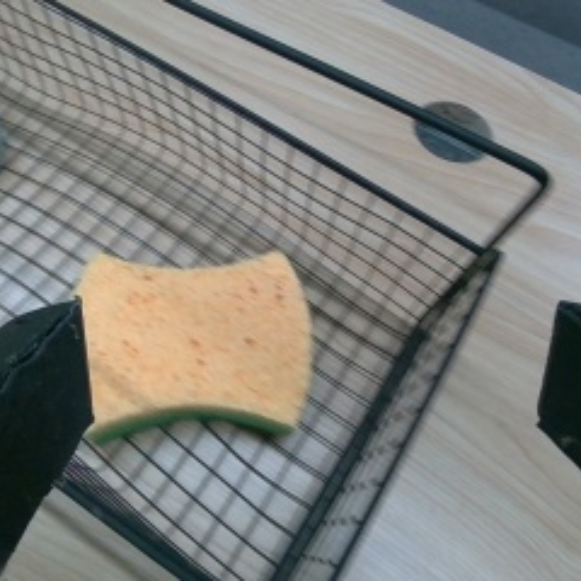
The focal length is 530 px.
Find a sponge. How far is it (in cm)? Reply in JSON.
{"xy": [197, 332], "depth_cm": 21.3}
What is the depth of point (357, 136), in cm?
31.0
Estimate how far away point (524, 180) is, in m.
0.31
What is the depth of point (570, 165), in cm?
31.5
